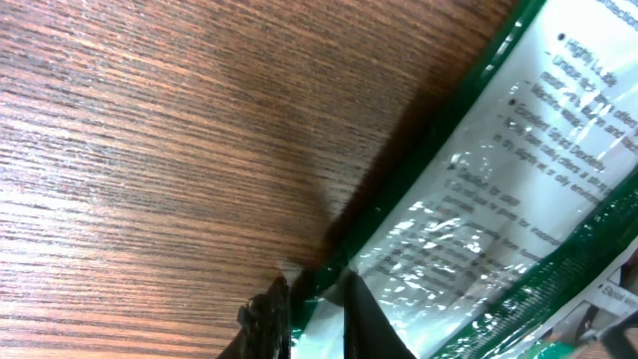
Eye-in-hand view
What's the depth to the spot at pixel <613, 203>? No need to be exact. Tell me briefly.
That's 92 millimetres.

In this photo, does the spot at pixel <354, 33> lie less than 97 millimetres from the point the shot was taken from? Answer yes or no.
Yes.

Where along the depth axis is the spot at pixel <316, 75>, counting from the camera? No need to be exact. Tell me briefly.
71 millimetres.

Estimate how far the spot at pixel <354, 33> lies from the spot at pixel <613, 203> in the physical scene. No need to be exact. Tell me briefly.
My estimate is 89 millimetres.

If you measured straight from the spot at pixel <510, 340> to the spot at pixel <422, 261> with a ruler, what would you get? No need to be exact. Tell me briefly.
Best guess: 51 millimetres.

